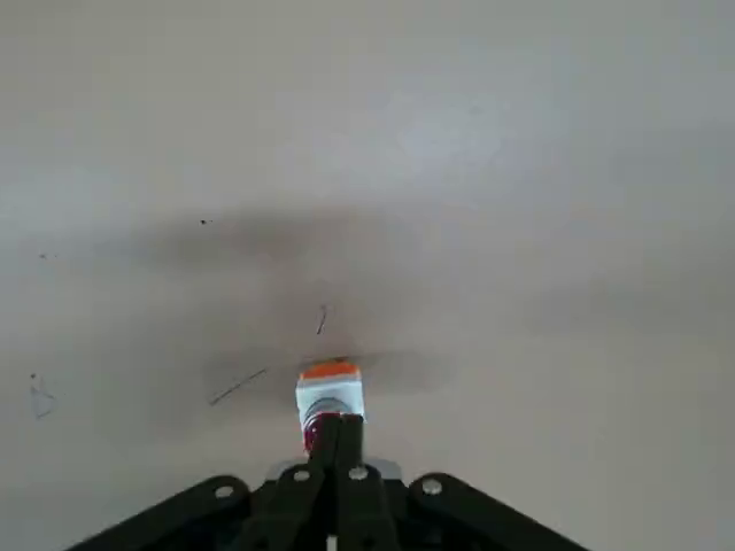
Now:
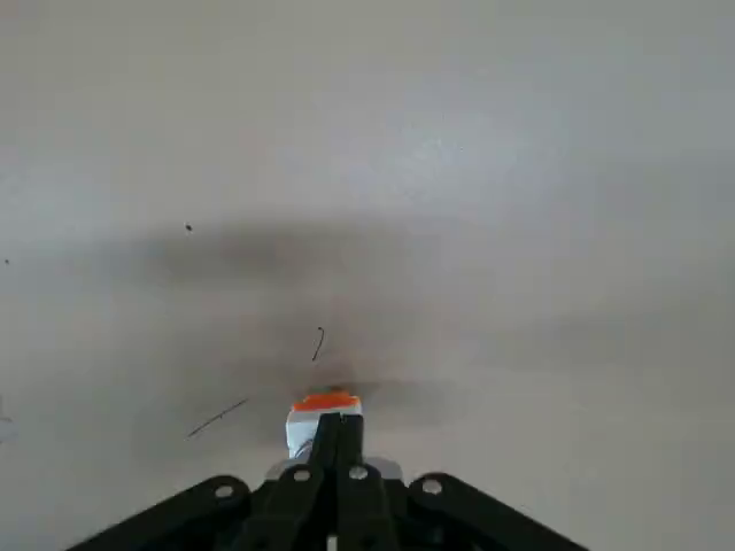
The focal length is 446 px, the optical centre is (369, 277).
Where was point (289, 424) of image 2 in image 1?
[299, 389]
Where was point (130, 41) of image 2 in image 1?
[141, 50]
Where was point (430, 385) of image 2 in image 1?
[424, 353]
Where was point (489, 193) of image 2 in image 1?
[474, 178]
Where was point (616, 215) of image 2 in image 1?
[590, 195]
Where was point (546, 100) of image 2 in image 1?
[523, 91]
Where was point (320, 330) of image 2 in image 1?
[323, 308]
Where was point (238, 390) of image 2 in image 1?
[252, 363]
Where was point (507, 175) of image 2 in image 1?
[489, 161]
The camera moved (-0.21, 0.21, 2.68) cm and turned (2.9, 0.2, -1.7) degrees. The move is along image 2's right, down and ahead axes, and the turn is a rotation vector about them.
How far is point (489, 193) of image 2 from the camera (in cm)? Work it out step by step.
In image 1: (474, 178)
Lens distortion: small
With the camera's turn undone = (474, 178) rotated by (-2.9, -0.2, 1.7) degrees = (474, 205)
Parallax in x = 474 − 489 = -15 px
Pixels from centre = 474 − 369 = 105 px
Depth = (focal length × move right − pixels from centre × move ahead) ÷ parallax = (446 × (-0.21) − 105 × 2.68) ÷ (-15) = (-93.66 − 281.4) ÷ (-15) = -375.06 ÷ (-15) = 25.0 cm
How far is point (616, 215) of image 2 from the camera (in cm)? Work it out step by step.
In image 1: (590, 195)
Lens distortion: small
With the camera's turn undone = (590, 195) rotated by (-2.9, -0.2, 1.7) degrees = (588, 225)
Parallax in x = 588 − 616 = -28 px
Pixels from centre = 588 − 369 = 219 px
Depth = (focal length × move right − pixels from centre × move ahead) ÷ parallax = (446 × (-0.21) − 219 × 2.68) ÷ (-28) = (-93.66 − 586.92) ÷ (-28) = -680.58 ÷ (-28) = 24.3 cm
